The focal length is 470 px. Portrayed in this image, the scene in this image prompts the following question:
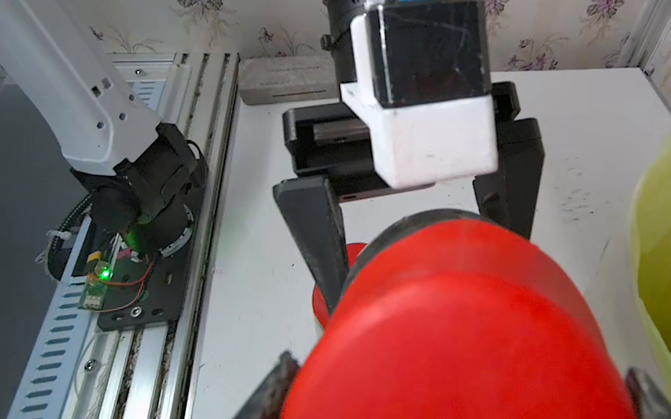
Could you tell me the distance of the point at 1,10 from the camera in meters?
0.368

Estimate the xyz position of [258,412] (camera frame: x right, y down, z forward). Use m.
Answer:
(-0.011, 0.031, 0.092)

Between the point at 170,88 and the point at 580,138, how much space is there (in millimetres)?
625

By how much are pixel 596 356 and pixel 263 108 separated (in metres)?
0.687

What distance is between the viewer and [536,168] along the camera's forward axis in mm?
195

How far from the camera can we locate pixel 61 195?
2.132ft

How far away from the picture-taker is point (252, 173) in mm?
661

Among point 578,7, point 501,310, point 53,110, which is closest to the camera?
point 501,310

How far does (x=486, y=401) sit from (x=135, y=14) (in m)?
0.797

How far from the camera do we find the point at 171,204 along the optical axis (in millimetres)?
555

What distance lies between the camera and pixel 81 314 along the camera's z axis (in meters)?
0.568

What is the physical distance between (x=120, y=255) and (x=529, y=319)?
1.885 ft

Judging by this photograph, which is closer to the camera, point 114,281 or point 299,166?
point 299,166

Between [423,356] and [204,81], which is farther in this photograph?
[204,81]

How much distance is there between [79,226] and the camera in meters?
0.623

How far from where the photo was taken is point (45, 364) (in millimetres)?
545

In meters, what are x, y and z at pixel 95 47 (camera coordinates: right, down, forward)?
(-0.184, -0.125, 0.425)

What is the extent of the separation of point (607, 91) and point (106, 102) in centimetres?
72.4

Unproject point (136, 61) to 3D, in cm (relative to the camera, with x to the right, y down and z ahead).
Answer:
(-28.7, -21.5, 78.8)

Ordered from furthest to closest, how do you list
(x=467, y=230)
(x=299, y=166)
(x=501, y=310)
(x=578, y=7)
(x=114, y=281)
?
(x=578, y=7), (x=114, y=281), (x=299, y=166), (x=467, y=230), (x=501, y=310)

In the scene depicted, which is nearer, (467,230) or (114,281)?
(467,230)

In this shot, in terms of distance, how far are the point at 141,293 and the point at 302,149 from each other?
402 millimetres

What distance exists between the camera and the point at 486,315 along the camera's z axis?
7.7 cm
